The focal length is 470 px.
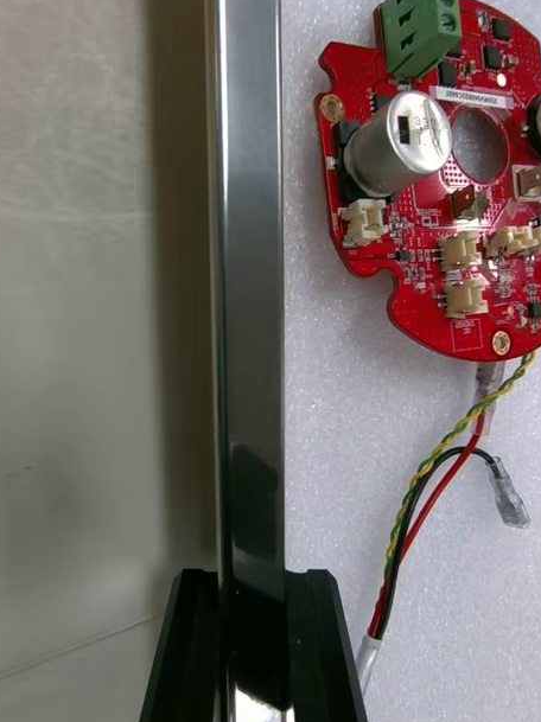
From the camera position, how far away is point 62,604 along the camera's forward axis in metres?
0.102

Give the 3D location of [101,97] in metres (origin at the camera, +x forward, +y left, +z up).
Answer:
(0.091, 0.034, 0.053)

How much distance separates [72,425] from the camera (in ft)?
0.323

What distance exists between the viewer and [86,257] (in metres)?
0.095

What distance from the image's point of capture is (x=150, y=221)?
99 mm

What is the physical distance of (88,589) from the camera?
10.5 centimetres

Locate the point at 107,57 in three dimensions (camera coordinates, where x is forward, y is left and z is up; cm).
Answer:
(9.1, 3.2, 6.0)

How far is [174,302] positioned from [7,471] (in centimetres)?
4.9

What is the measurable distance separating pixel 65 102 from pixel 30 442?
6.8 centimetres

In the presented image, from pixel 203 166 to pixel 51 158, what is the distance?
3.1 cm

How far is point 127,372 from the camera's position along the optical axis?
0.334ft

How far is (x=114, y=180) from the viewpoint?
95mm

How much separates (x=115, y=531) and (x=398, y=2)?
0.489 ft

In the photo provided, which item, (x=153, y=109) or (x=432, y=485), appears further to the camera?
(x=432, y=485)

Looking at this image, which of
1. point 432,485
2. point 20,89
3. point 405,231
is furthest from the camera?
point 432,485

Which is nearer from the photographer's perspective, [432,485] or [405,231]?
[405,231]

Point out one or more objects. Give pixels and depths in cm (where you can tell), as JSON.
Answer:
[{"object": "black cable", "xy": [418, 489]}, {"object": "round red circuit board", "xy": [451, 180], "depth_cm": 13.2}]

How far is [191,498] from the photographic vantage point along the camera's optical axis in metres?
0.113
